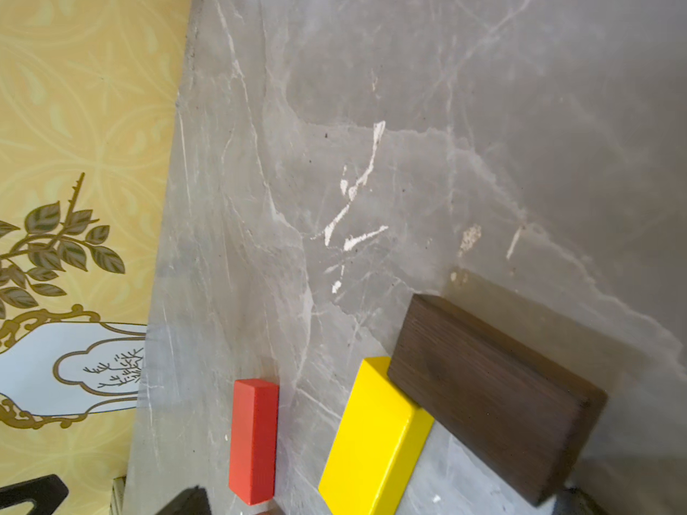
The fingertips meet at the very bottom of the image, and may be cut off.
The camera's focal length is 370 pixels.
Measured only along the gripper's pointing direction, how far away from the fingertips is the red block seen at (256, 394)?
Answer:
Approximately 8.9 centimeters
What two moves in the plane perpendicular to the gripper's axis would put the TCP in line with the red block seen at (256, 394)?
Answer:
6.3 centimeters left / 4.0 centimeters down
